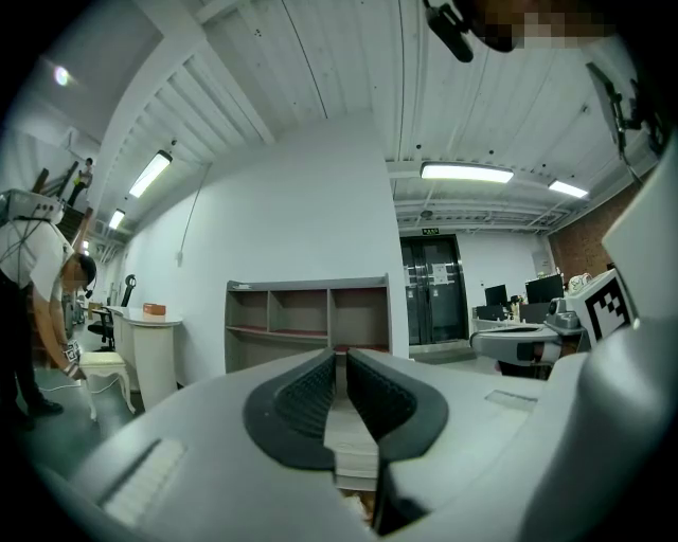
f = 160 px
### I'm trying to tell which is farther from the camera, the surface at column 251, row 315 or the surface at column 431, row 255. Reply in plain English.
The surface at column 431, row 255 sits farther back.

### From this vantage point, how far off is the surface at column 253, row 230? Use inches. Reply in plain English.
It's about 39.5 inches away.

### For my depth test, please say which of the surface at column 392, row 254 and the surface at column 469, row 227 is the farther object. Reply in plain English.
I'd go with the surface at column 469, row 227.

### Identify whichever of the surface at column 442, row 269 and the surface at column 292, row 234 lies farther from the camera. Reply in plain English.
The more distant is the surface at column 442, row 269.

### how far is the surface at column 292, row 234 from the surface at column 442, row 269 in real life
Use inches. Reply in plain English.
131.3 inches or so.

### how far away is the surface at column 253, row 230 from the surface at column 469, row 227
Use inches. Reply in plain English.
My estimate is 149.2 inches.

